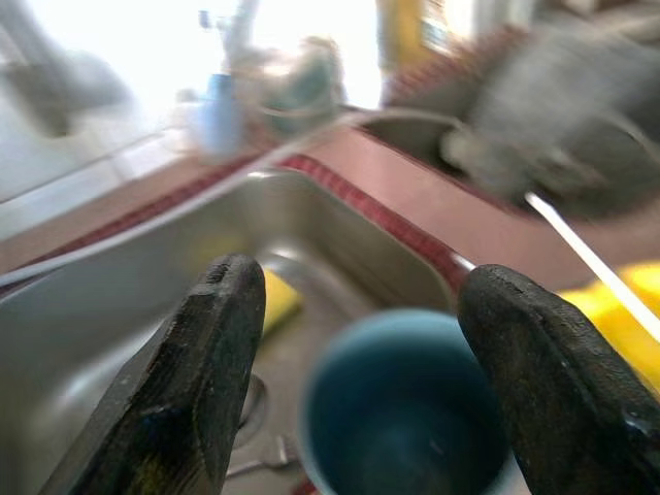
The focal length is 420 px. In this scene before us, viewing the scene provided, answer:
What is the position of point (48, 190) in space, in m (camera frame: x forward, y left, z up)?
(0.446, 0.307, 0.059)

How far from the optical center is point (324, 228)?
19.05 inches

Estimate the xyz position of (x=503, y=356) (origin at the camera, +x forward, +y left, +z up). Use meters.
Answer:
(0.082, -0.034, -0.022)

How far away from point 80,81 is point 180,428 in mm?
467

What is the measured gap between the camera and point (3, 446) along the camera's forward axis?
0.38 m

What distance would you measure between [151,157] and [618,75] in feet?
1.92

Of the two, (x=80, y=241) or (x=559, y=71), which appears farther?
(x=559, y=71)

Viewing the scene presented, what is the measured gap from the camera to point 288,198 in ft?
1.60

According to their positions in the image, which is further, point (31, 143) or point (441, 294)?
point (31, 143)

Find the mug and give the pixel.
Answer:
[407, 414]

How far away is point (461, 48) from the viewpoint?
592mm

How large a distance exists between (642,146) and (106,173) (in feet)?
2.24

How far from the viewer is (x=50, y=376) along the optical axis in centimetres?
43.5

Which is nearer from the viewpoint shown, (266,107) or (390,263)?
(390,263)

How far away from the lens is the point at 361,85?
1.639 ft

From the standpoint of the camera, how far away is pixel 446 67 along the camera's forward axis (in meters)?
0.59

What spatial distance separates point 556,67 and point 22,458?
0.77 m

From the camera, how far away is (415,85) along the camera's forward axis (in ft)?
1.84
